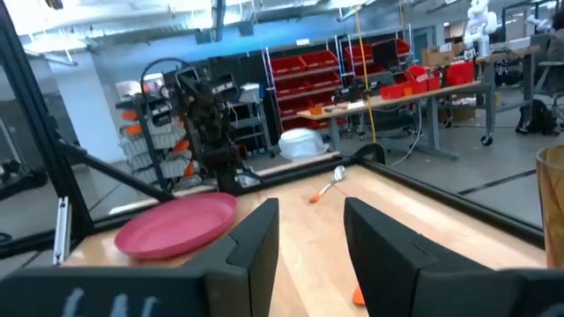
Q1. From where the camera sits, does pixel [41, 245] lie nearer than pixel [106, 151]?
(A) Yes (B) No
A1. A

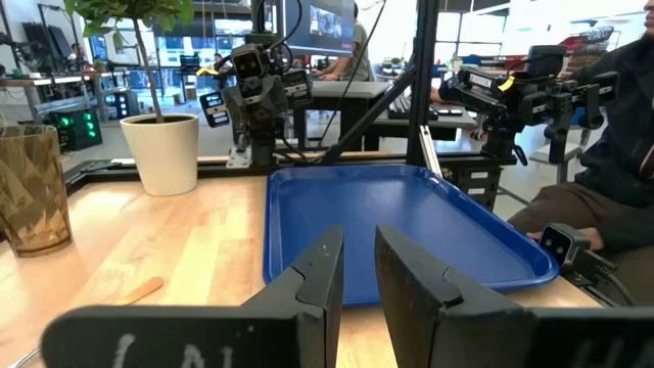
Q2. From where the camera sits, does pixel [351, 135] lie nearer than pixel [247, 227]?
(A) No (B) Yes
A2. A

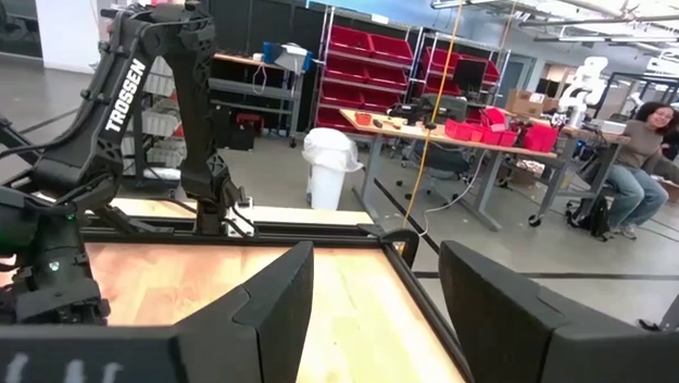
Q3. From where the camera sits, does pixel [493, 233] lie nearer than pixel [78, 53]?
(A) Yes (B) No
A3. A

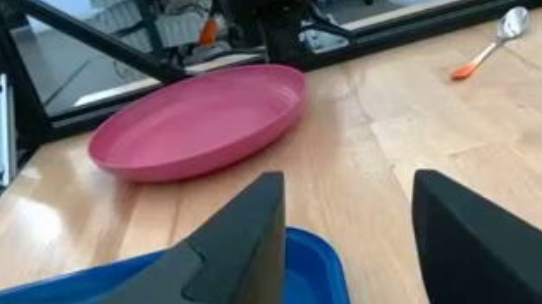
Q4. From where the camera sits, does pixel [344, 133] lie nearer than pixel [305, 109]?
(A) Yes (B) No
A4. A

